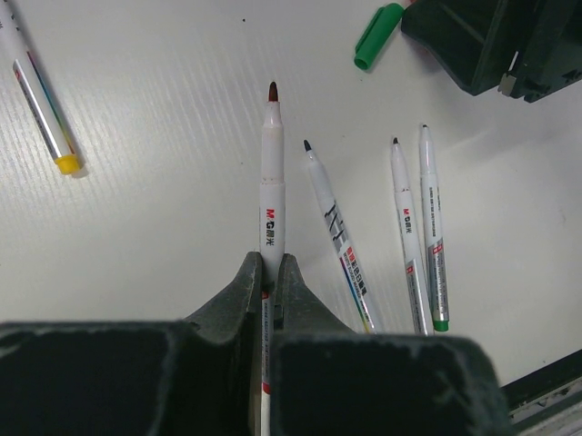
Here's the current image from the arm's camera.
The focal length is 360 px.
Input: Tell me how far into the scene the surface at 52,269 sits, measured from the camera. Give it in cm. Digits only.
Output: 18.6
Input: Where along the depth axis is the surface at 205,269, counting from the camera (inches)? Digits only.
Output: 7.9
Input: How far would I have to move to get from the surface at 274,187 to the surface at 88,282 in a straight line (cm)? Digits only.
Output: 12.6
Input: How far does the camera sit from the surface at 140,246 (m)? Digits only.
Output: 0.194
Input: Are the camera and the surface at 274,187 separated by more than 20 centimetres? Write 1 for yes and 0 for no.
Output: 0
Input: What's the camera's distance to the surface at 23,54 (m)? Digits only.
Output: 0.181
